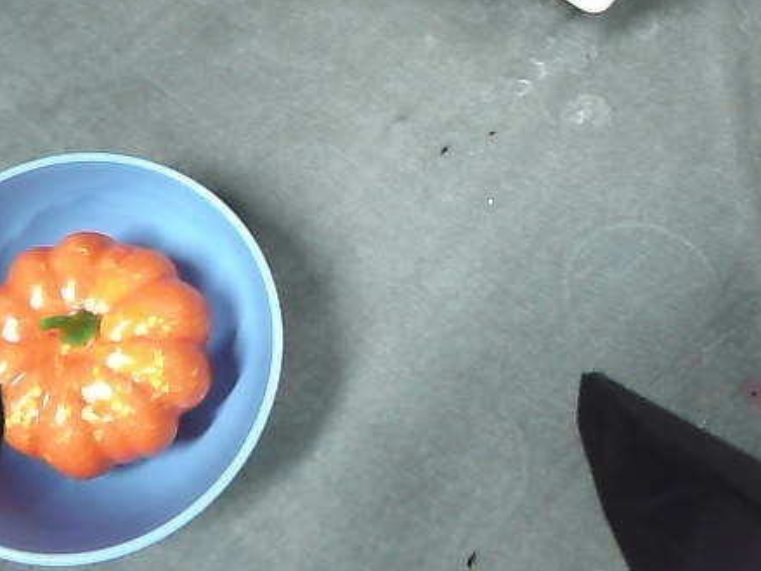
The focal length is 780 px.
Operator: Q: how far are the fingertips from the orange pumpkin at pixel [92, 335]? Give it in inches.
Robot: 5.8 inches
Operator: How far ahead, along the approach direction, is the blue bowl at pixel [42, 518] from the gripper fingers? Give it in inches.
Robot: 4.0 inches
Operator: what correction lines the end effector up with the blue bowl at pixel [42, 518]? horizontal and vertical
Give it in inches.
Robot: left 3.3 inches and down 4.6 inches
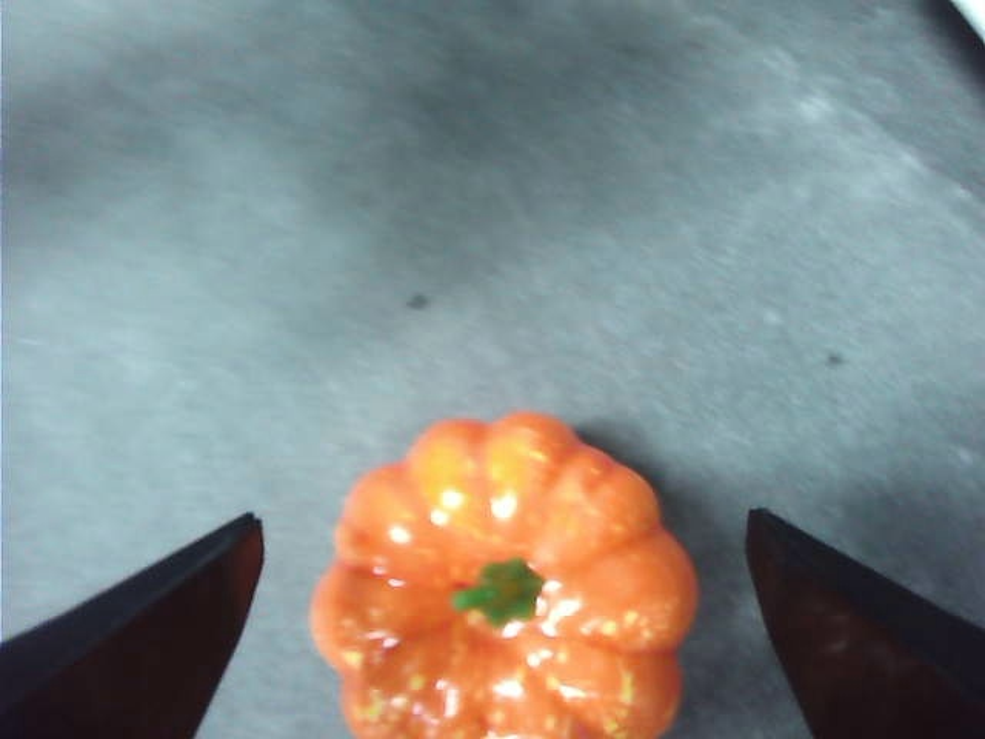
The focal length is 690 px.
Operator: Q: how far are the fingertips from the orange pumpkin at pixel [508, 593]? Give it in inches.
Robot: 0.8 inches
